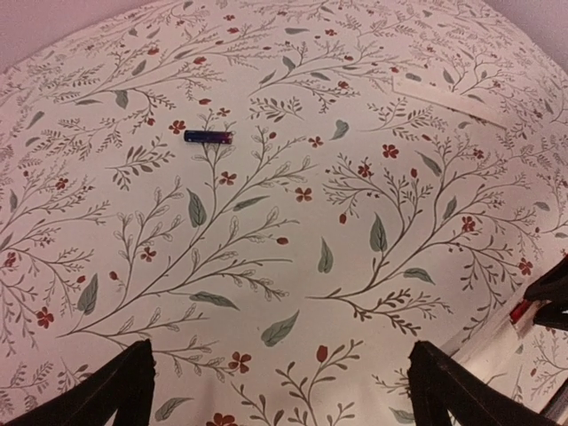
nearer the camera? the spot at (404, 69) or the spot at (173, 338)
spot at (173, 338)
How far apart, point to point, are the spot at (270, 108) and the spot at (359, 292)? (in cm) Digits only.
18.3
In the actual world, the spot at (461, 13) is how far from the spot at (74, 256)? (in cm) Digits only.
68.8
In three-dimensional space, how far apart are the spot at (173, 338) and the spot at (276, 256)? (in cm) Digits only.
9.3
